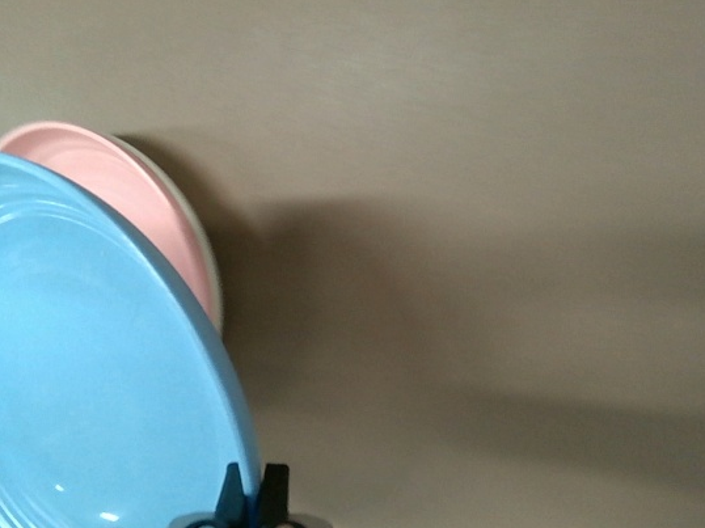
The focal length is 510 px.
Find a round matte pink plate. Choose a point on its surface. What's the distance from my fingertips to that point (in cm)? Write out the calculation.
Where the fingertips would meet: pixel (260, 495), depth ~ 16.4 cm
Round matte pink plate: pixel (97, 161), depth ~ 30.1 cm
Ahead = object depth - fingertip depth = 30.1 - 16.4 = 13.7 cm
Right of the fingertips ~ -10.6 cm
Down from the fingertips ~ -14.9 cm
Total distance = sqrt(ahead**2 + right**2 + down**2) = sqrt(13.7**2 + (-10.6)**2 + (-14.9)**2) = 22.8 cm
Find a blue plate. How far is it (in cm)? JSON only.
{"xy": [57, 384], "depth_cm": 18.8}
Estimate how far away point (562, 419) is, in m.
0.243
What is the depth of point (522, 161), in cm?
22.2
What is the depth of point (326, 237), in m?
0.273
